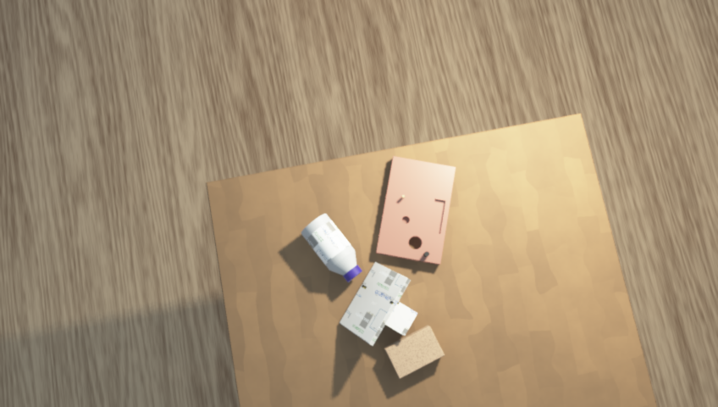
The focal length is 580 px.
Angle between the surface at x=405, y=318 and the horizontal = 0°
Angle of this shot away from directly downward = 9°
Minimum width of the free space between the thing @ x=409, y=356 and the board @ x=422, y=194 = 10 cm
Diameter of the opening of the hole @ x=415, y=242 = 2 cm
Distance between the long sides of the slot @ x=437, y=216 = 2 cm
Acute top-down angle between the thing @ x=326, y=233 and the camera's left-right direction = 52°
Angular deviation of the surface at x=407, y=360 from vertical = 90°
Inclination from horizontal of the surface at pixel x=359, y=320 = 50°
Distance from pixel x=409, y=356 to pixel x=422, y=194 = 27 cm
